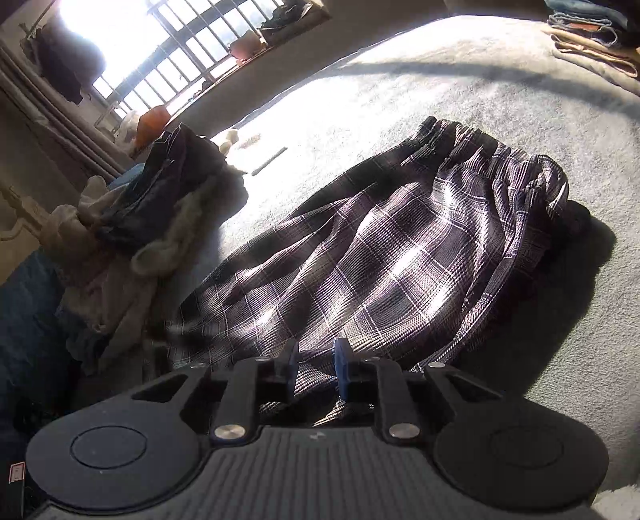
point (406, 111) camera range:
0.385 m
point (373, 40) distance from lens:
1.236 m
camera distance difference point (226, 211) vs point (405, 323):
0.286 m
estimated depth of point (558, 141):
0.217 m
